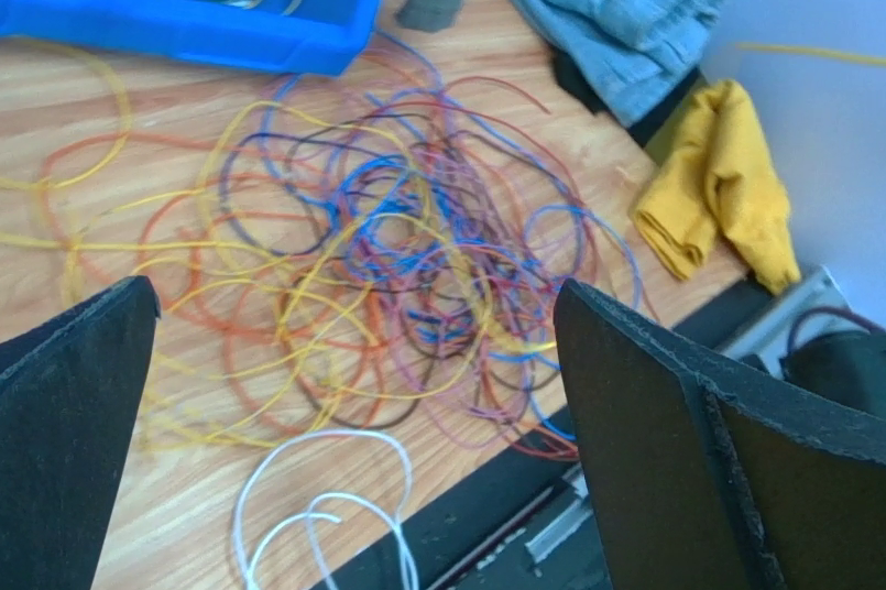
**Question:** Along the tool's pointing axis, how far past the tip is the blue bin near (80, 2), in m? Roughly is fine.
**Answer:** 0.22 m more.

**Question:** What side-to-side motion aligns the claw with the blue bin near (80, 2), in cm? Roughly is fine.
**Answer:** About 13 cm to the left, I think.

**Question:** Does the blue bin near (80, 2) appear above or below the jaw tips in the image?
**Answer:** In the image, the blue bin near (80, 2) is above the jaw tips.

